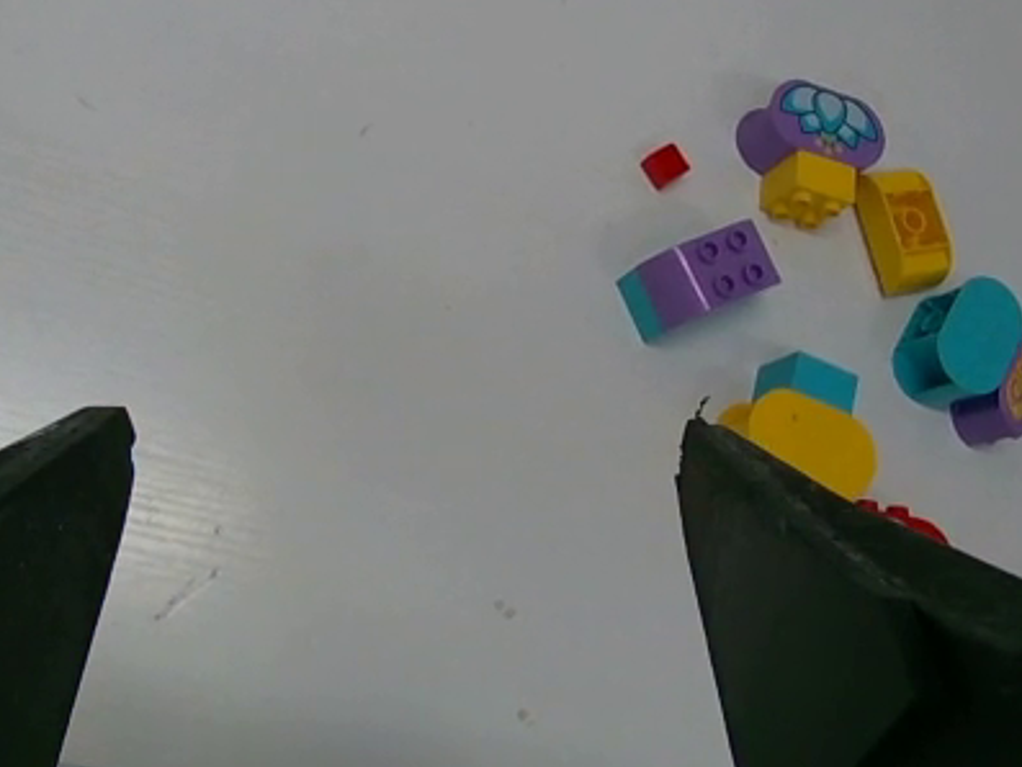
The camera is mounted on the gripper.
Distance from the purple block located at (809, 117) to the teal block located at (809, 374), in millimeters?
126 millimeters
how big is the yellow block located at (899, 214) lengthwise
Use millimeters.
60 millimeters
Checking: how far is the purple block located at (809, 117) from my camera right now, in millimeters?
476 millimeters
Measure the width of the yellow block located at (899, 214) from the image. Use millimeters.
40 millimeters
